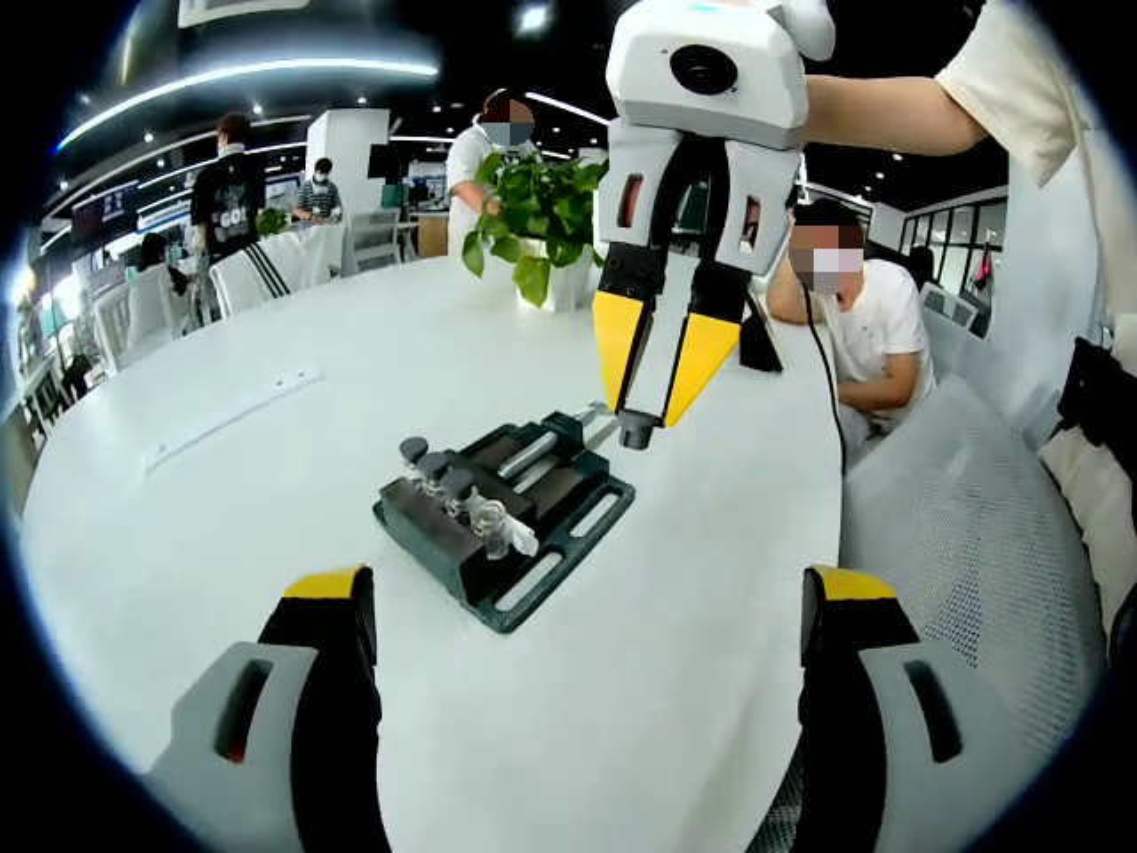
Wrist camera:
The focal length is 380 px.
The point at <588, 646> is 0.0 centimeters above the table.
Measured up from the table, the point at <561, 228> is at 15.6 centimeters.
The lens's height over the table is 20.3 centimeters.
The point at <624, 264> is 17.9 centimeters above the table.
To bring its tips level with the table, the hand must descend 9.3 centimeters.
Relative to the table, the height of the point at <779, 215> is 21.3 centimeters.
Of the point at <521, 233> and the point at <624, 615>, the point at <624, 615> is lower.
